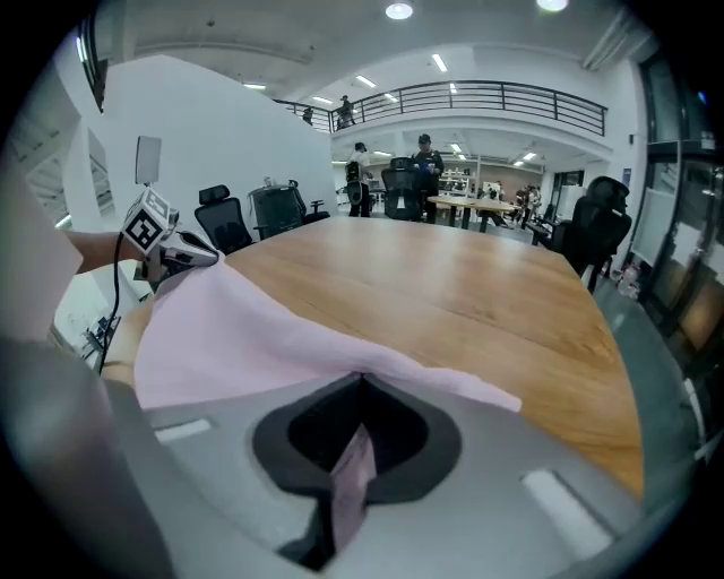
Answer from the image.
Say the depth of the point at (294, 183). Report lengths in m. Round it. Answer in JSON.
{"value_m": 2.7}

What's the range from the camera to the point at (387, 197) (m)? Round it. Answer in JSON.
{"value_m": 2.3}

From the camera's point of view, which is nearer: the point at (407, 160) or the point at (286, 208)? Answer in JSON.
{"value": "point at (407, 160)"}

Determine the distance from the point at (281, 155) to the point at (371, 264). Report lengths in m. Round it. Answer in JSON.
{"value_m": 3.4}

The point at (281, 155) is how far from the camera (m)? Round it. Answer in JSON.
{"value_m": 2.3}

